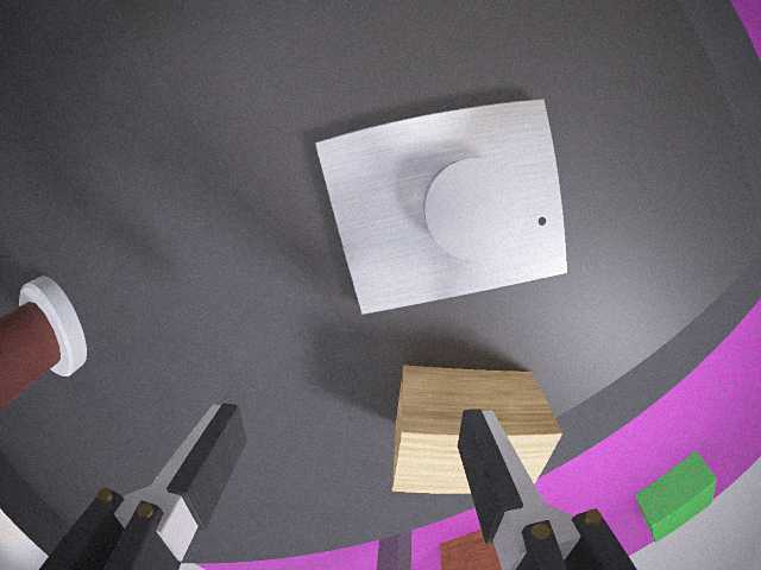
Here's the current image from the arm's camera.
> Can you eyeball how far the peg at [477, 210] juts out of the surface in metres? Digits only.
0.013
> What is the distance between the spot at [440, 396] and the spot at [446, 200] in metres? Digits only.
0.091
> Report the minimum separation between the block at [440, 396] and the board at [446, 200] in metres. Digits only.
0.038
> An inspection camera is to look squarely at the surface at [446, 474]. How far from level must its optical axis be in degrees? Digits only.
90
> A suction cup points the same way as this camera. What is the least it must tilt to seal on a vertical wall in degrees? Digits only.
69
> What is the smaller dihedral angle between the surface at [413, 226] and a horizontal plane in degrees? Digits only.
0
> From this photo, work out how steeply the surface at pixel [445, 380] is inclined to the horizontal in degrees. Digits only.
90
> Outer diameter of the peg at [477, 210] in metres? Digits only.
0.040
